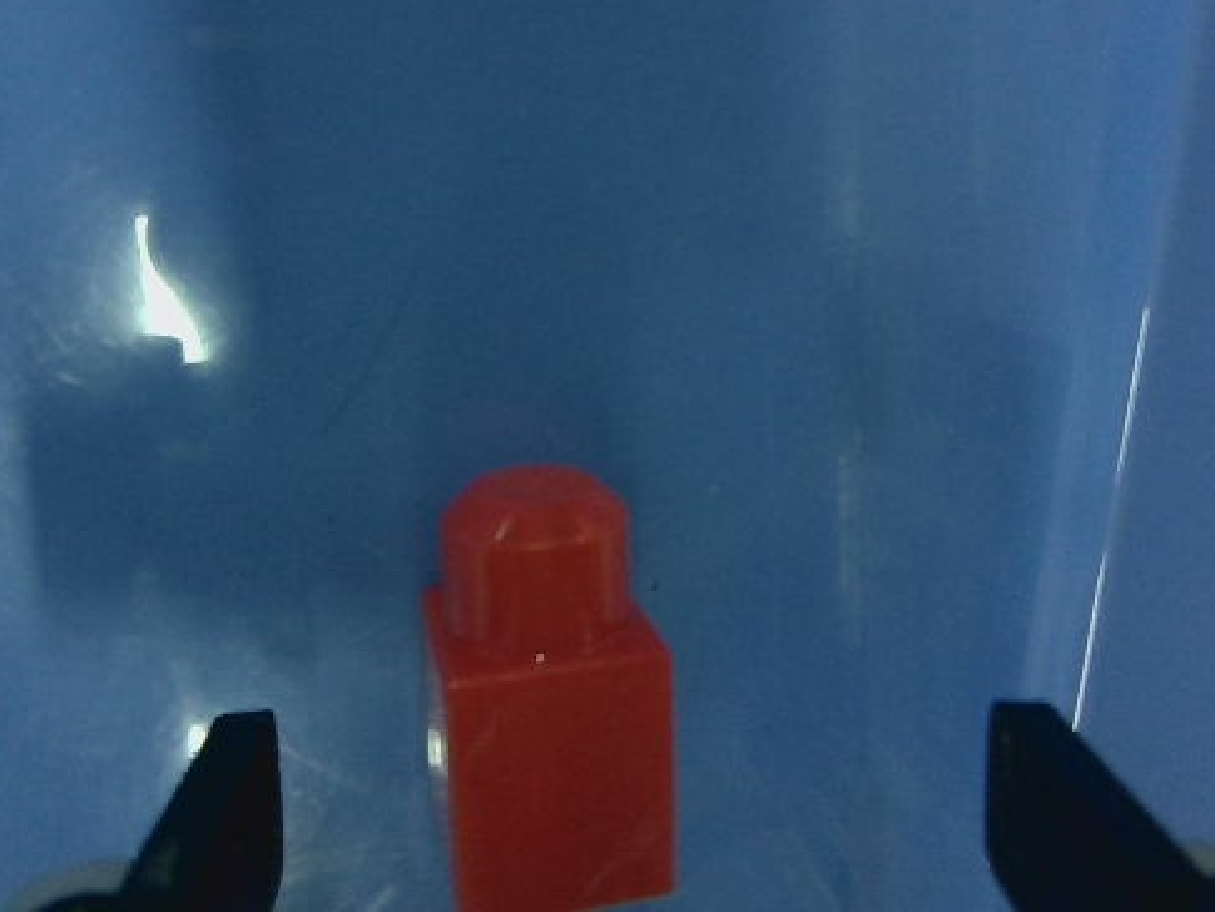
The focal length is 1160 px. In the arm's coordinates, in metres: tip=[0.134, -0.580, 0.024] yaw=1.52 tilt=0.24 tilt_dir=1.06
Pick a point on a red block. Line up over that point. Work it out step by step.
Red block: at (554, 722)
Going straight down, the gripper lands at: (625, 730)
Error right in the image: about -0.011 m
Error up in the image: about 0.005 m
Image right, in the arm's axes = (cos(yaw), sin(yaw)) = (cos(1.52), sin(1.52)) = (0.051, 0.999)
Image up, in the arm's axes = (-sin(yaw), cos(yaw)) = (-0.999, 0.051)
Move = error right * image right + error up * image up = -0.011 * (0.051, 0.999) + 0.005 * (-0.999, 0.051) = (-0.006, -0.011) m
Target = tip + move = (0.134, -0.580) + (-0.006, -0.011) = (0.128, -0.591) m
Distance to move = sqrt((-0.006)^2 + (-0.011)^2) = 0.013 m
Lined up already (within 0.02 m)? 0.013 < 0.02, so yes
